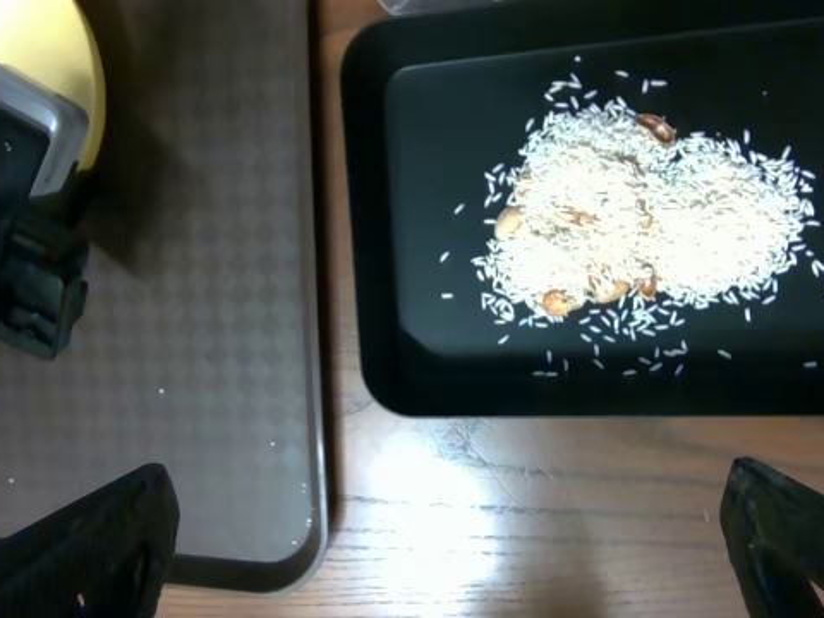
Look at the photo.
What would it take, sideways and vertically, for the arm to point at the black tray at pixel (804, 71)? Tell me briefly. Move the gripper 6.6 inches to the right and 2.5 inches up.
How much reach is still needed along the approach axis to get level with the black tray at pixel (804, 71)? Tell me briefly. 8.2 inches more.
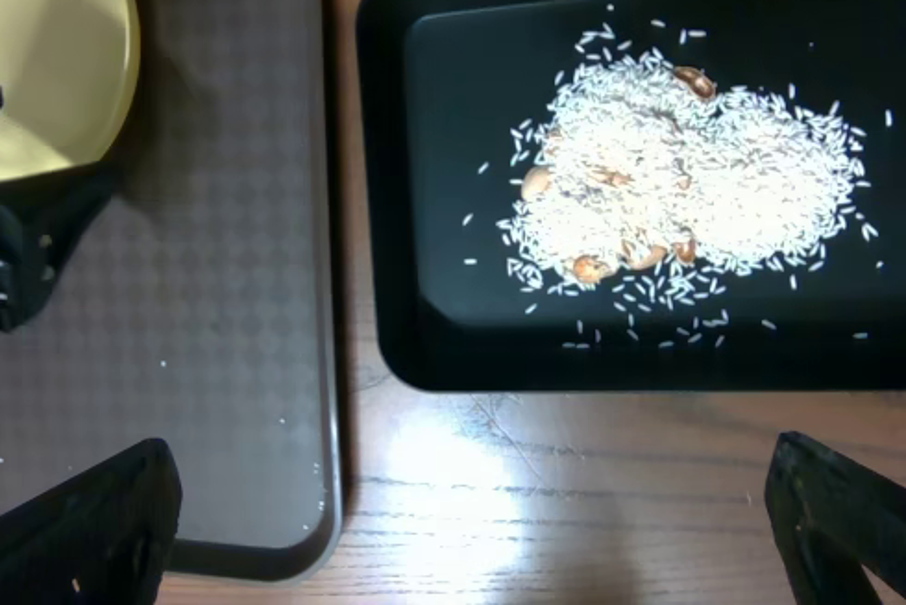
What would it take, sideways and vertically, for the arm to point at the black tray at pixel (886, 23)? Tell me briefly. Move the gripper 7.1 inches to the right and 2.4 inches up.
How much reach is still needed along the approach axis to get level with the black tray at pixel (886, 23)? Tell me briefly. 8.1 inches more.
